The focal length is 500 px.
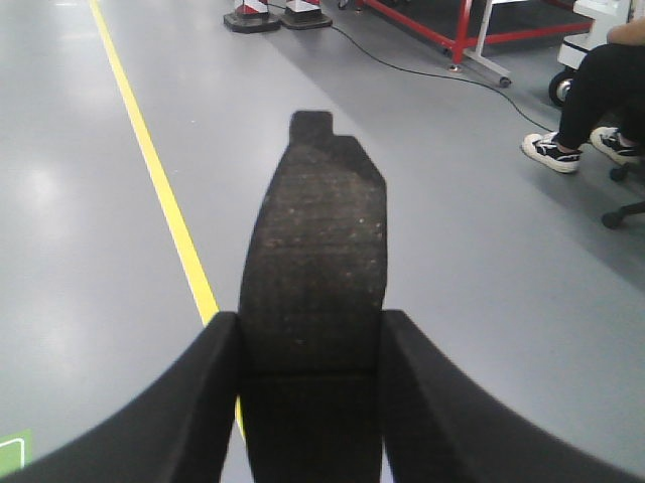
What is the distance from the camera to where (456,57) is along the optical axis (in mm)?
2947

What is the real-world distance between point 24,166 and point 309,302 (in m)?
2.248

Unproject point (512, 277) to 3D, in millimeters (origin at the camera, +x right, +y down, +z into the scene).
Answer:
(647, 188, 1602)

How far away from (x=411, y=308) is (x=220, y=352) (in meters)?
1.443

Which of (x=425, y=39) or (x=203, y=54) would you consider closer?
(x=203, y=54)

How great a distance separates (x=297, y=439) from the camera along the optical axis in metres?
0.115

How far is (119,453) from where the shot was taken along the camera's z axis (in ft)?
0.219

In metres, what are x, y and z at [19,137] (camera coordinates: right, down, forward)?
(-1.283, -0.360, 2.198)

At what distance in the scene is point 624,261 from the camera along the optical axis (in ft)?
5.493

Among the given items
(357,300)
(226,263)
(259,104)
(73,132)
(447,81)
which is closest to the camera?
(357,300)

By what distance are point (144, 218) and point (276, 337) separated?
5.789ft

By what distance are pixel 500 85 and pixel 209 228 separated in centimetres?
193.9

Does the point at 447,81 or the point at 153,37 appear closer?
the point at 447,81

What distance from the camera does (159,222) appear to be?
1.755 meters

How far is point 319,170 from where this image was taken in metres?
0.127

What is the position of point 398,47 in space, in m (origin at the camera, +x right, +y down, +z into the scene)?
(0.572, -1.124, 3.258)

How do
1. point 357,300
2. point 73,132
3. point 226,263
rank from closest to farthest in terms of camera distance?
point 357,300 → point 226,263 → point 73,132

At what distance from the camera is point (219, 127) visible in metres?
2.316

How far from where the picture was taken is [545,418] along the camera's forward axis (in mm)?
1221

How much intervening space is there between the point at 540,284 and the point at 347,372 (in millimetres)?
1641

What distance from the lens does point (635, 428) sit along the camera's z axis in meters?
1.205

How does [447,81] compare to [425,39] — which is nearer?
[447,81]

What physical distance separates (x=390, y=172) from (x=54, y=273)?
1.292 meters
